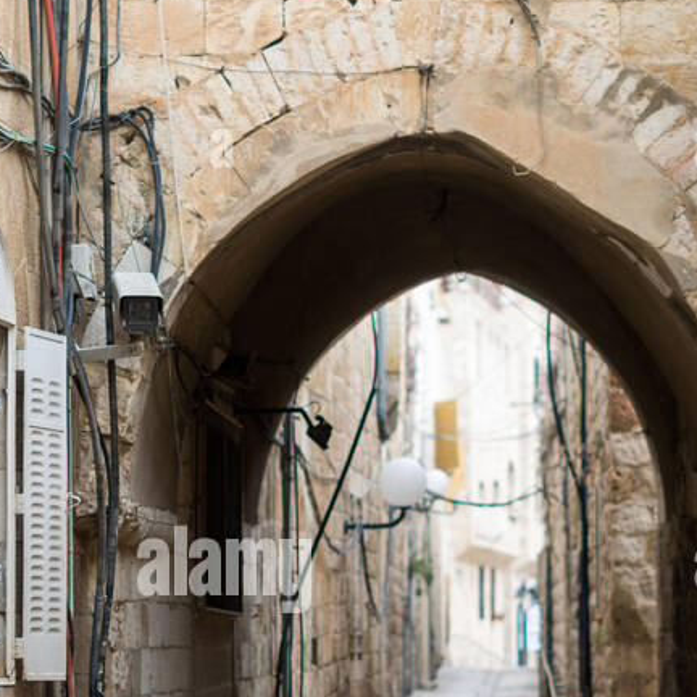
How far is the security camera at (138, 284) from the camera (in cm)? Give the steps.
Endpoints: (134, 241), (141, 339)
True size ≈ 35.5 cm
Apparent size = √((141 - 134)² + (339 - 241)²) = 98 px
Focal length ≈ 2160 px
Depth = focal length × true size / apparent size = 2160 × 35.5 / 98 = 782.4 cm
